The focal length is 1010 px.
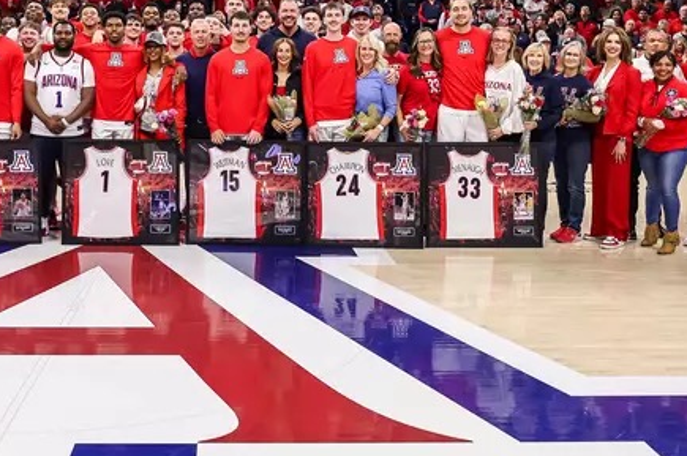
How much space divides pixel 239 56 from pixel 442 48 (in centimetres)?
184

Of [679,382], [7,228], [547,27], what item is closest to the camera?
[679,382]

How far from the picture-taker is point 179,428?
14.5 feet

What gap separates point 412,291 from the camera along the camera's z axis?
697cm

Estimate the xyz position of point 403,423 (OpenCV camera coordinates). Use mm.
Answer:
(253, 846, 4543)

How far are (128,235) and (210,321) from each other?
235 centimetres

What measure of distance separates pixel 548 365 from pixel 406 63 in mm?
4286

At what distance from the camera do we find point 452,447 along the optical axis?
431 cm

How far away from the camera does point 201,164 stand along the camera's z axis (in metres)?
8.14

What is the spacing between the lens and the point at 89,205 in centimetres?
807

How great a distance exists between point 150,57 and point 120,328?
10.6 ft

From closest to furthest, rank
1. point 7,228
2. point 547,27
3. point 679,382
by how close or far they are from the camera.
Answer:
point 679,382 < point 7,228 < point 547,27

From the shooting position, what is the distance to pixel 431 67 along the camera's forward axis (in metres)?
9.03

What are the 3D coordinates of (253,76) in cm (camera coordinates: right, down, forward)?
(-74, -124, 814)

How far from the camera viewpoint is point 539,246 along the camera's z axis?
338 inches

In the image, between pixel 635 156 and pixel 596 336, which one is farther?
pixel 635 156

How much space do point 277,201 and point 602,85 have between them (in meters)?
2.89

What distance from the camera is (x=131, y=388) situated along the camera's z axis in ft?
15.9

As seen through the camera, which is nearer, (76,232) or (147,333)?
(147,333)

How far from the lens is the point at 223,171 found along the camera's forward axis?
8167 millimetres

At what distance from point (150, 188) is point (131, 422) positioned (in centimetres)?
389

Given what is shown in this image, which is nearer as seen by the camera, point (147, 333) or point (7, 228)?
point (147, 333)

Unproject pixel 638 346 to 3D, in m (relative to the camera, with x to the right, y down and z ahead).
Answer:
(1.63, 0.65, 5.86)
